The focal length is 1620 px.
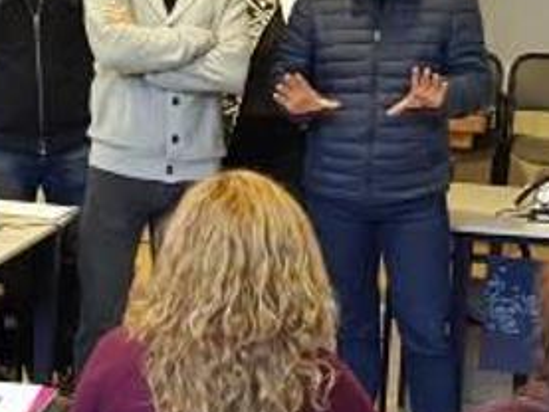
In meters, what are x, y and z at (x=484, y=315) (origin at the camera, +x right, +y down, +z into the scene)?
(0.54, 0.29, 4.34)

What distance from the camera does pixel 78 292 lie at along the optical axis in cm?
420

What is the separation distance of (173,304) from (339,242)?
1.83 m

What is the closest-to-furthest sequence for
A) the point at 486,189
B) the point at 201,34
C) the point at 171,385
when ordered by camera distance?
1. the point at 171,385
2. the point at 201,34
3. the point at 486,189

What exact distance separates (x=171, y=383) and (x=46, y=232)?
173 cm

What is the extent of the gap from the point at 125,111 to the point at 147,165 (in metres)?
0.14

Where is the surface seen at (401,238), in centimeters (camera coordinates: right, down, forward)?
(30, 8, 401)

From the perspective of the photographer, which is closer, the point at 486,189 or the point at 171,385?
the point at 171,385

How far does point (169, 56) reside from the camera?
3.85 meters

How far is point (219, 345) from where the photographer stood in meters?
2.17

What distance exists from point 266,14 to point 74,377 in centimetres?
106

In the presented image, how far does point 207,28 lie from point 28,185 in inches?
30.1

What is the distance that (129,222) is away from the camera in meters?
4.00

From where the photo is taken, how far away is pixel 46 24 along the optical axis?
4295mm

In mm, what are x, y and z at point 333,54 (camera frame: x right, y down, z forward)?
(139, -362, 3937)

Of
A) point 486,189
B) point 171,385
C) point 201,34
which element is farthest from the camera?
point 486,189

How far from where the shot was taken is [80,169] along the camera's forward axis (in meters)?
4.36

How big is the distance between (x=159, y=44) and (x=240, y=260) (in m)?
1.70

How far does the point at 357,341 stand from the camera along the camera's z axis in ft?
13.6

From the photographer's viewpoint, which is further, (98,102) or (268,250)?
(98,102)

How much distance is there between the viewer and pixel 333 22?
12.9 feet

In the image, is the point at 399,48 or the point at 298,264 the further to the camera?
the point at 399,48

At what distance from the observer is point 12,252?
3576mm
